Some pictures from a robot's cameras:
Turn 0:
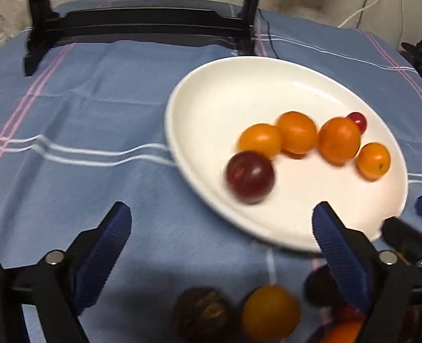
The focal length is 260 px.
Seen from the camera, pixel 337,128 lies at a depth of 22 centimeters.
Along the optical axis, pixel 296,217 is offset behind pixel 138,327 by 6 centimeters.
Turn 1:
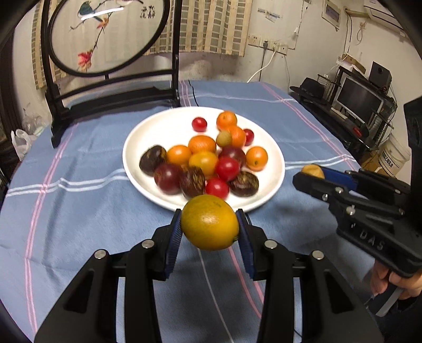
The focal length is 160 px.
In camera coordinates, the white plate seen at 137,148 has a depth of 24 centimeters.
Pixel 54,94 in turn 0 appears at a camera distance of 26 centimeters.
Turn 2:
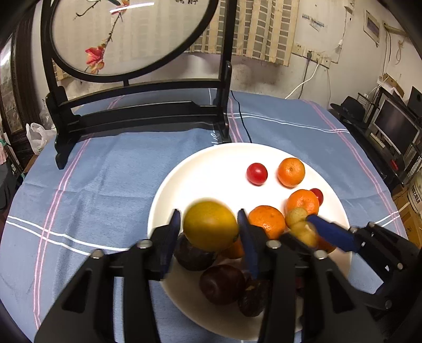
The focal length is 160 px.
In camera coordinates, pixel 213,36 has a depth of 57 centimeters.
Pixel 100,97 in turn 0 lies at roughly 27 centimeters from the camera.
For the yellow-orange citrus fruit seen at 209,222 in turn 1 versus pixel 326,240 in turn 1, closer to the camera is the yellow-orange citrus fruit seen at 209,222 in turn 1.
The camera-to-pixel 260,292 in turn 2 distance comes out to 10 centimeters.
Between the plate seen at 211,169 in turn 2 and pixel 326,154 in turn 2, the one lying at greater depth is pixel 326,154 in turn 2.
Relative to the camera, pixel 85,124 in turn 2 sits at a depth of 25 centimeters.
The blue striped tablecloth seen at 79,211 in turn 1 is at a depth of 17 centimeters.
